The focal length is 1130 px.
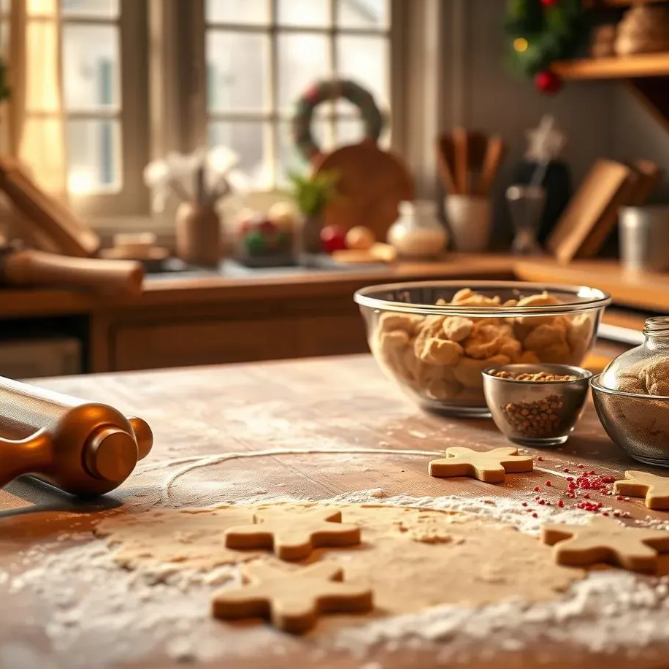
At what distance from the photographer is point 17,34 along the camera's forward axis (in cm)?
309

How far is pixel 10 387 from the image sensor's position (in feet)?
3.62

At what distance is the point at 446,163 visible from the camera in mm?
3644

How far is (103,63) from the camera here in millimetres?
3463

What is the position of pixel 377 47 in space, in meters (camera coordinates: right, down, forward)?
(0.15, -0.97, 3.82)

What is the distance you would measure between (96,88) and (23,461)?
2688 mm

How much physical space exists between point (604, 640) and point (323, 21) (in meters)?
3.25

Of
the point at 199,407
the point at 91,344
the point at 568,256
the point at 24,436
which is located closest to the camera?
the point at 24,436

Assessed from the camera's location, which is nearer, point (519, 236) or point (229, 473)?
point (229, 473)

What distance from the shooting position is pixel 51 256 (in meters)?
2.68

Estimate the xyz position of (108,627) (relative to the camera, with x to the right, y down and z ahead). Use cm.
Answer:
(-14, 19, 72)

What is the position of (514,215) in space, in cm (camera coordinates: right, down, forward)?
(56, -37, 352)

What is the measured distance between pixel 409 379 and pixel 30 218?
187 centimetres

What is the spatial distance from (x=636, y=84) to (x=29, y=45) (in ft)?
5.91

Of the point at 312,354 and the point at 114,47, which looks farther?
the point at 114,47

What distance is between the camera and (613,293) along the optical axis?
9.14ft

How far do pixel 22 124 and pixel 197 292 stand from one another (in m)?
0.82

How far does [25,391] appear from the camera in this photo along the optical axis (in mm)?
1075

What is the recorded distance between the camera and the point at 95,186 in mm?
3482

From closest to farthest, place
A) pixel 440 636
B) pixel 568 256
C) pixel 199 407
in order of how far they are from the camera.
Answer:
1. pixel 440 636
2. pixel 199 407
3. pixel 568 256

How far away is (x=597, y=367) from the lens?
1590mm

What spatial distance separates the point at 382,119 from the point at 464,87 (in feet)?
1.07

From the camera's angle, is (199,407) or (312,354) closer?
(199,407)
